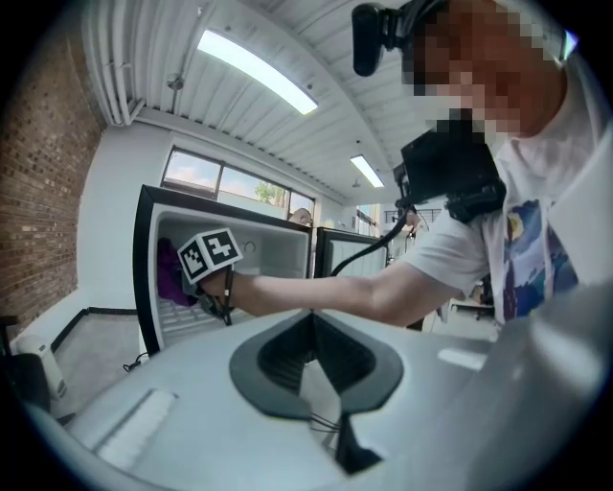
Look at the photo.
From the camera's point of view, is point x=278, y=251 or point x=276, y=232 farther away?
point x=278, y=251
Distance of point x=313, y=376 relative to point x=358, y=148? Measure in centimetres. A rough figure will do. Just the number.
285
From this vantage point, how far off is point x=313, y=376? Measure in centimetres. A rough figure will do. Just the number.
36
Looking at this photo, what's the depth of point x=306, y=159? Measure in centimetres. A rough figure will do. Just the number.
272
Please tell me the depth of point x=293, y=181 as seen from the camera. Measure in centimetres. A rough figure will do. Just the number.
332
